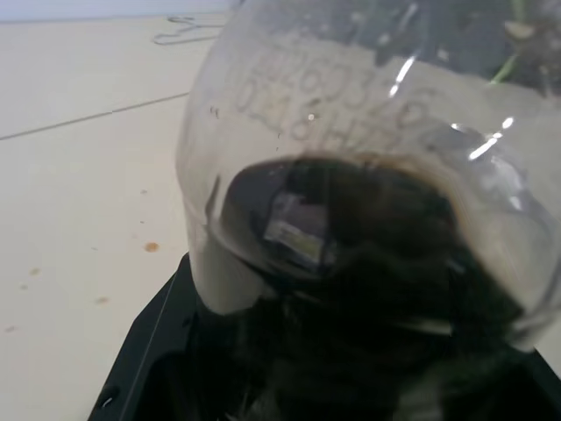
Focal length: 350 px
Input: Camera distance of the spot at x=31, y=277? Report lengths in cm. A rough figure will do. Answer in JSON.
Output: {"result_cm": 16}
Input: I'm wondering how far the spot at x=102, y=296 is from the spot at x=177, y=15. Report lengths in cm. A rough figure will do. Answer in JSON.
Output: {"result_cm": 69}
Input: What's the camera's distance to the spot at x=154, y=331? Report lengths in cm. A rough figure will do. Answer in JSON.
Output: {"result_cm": 7}
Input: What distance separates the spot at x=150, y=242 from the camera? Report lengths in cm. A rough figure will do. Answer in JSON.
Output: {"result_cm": 18}
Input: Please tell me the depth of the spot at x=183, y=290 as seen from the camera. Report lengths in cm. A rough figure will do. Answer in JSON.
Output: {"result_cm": 7}
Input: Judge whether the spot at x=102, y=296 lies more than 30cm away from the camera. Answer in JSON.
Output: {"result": false}
